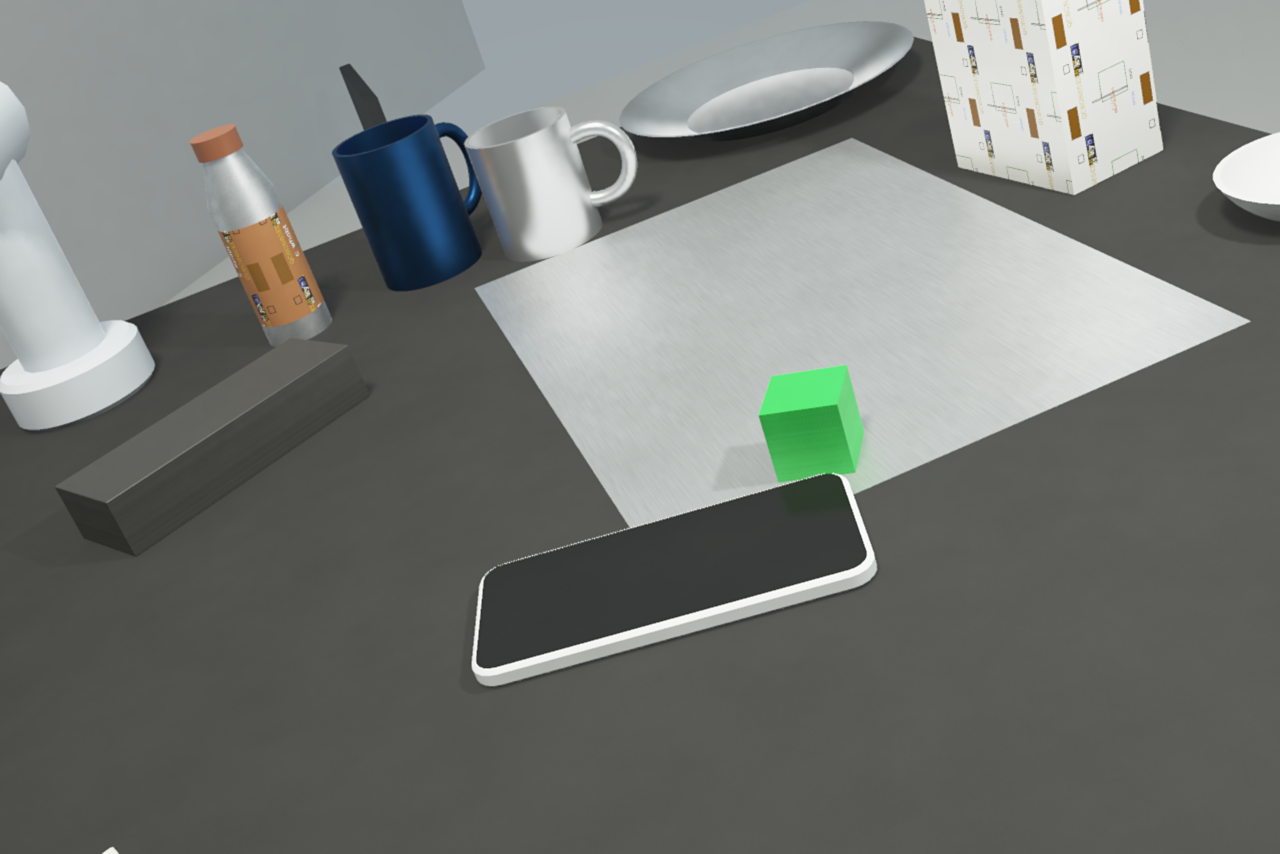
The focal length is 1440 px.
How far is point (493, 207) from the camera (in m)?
0.943
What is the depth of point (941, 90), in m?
1.004
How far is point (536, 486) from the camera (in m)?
0.674
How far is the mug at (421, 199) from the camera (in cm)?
101.7
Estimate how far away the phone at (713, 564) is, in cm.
56.0
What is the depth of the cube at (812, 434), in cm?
62.3
